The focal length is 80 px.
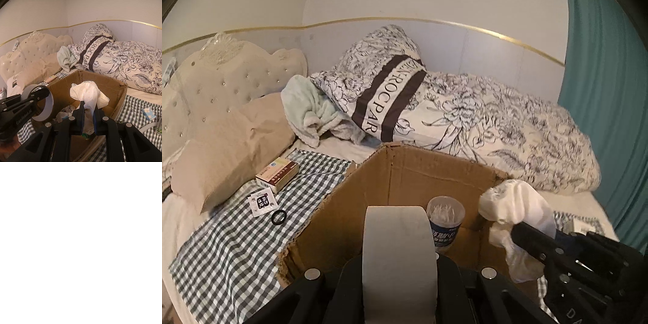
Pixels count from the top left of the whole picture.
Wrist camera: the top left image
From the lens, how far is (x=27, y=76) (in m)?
0.484

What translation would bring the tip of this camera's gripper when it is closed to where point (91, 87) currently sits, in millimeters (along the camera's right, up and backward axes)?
(3, 30, 10)

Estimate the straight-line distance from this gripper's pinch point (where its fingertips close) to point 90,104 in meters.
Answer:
0.029

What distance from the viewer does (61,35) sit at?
4.710 ft

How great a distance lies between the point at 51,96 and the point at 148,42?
4.065 ft

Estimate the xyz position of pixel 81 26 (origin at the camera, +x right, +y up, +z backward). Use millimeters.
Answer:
(-16, 1101, -1282)

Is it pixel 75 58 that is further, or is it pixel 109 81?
pixel 75 58

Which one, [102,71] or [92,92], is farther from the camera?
[102,71]

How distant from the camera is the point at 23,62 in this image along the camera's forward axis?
3.166ft

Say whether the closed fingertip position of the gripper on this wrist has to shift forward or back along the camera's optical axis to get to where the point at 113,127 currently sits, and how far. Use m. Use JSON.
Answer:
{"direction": "back", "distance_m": 0.070}

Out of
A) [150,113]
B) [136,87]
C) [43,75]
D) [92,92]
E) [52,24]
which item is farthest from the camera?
[52,24]

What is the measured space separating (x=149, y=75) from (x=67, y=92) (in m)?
0.477

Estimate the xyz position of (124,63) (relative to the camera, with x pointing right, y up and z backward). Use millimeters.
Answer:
(265, 112, -408)

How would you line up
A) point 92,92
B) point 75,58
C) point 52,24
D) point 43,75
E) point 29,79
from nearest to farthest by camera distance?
point 92,92 → point 29,79 → point 43,75 → point 75,58 → point 52,24

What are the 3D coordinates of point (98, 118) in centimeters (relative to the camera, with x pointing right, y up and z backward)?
(1.8, -4.1, -7.4)

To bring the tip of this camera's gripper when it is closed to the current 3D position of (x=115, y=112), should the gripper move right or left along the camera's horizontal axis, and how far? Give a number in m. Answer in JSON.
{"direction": "right", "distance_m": 0.063}

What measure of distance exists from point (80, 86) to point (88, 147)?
0.107 m

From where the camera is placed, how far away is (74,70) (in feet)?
2.428

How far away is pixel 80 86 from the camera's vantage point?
129 mm

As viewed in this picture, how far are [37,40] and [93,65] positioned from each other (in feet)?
3.929

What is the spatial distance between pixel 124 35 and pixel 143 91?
933 mm

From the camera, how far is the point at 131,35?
0.790m

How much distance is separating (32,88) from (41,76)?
47.7 cm

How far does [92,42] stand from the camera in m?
0.529

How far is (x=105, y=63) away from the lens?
0.455 meters

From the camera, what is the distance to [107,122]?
0.066m

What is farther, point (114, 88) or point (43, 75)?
point (43, 75)
